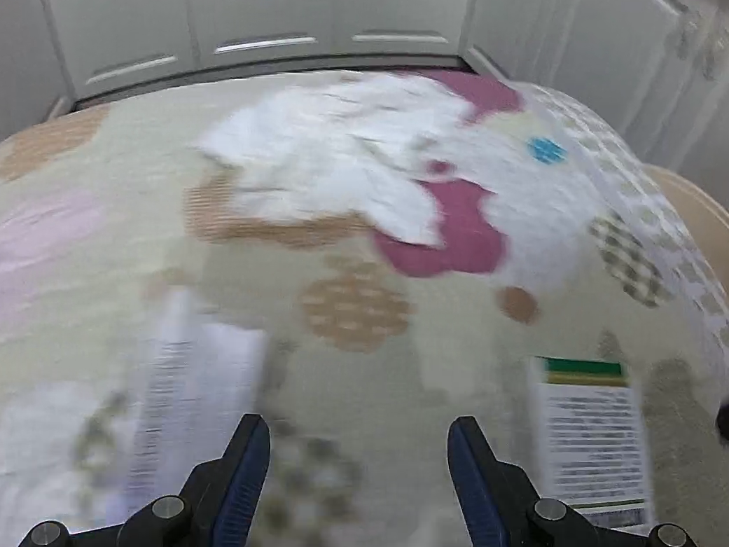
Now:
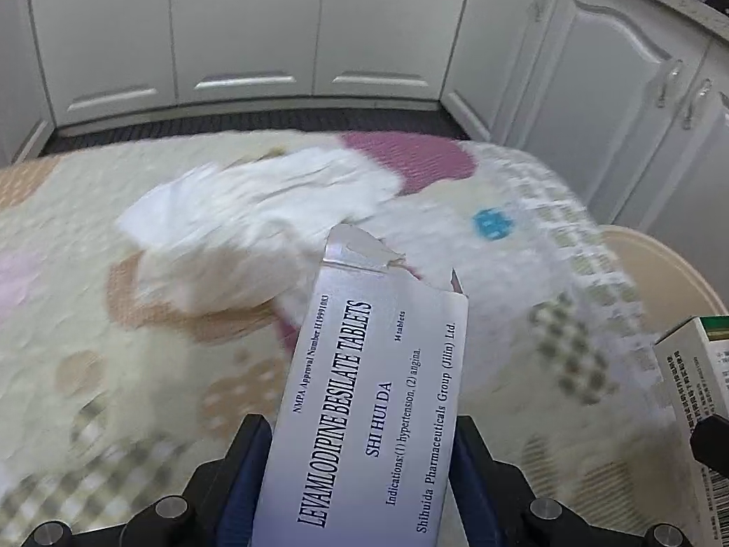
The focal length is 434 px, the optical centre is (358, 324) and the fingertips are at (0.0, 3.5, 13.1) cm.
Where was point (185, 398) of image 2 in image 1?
[286, 301]
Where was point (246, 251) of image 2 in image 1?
[334, 165]
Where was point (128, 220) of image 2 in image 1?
[209, 140]
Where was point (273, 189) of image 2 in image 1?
[353, 110]
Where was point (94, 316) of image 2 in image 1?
[176, 234]
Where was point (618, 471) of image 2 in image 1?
[680, 366]
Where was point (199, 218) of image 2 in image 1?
[287, 134]
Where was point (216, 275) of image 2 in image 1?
[306, 187]
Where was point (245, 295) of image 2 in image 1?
[336, 204]
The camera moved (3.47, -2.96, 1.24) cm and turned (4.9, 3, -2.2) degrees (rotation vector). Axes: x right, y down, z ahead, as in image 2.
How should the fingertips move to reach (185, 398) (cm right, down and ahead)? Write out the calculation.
Same point in image 1: (286, 301)
Lens distortion: too large to triangulate
Depth ≈ 18.8 cm
Right of the camera ≈ -8.0 cm
Down from the camera ≈ 3.5 cm
Offset = (right, down, depth) − fingertips = (-8.0, 3.5, 18.8) − (0.0, 3.5, 13.1) = (-8.0, 0.0, 5.7) cm
Would the fingertips close on that exact spot? no
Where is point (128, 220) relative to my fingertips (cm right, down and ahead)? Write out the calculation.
Same point in image 1: (209, 140)
Lens distortion: too large to triangulate
Depth ≈ 20.8 cm
Right of the camera ≈ -12.6 cm
Down from the camera ≈ -5.7 cm
Offset = (right, down, depth) − fingertips = (-12.6, -5.7, 20.8) − (0.0, 3.5, 13.1) = (-12.6, -9.2, 7.7) cm
Would the fingertips close on that exact spot? no
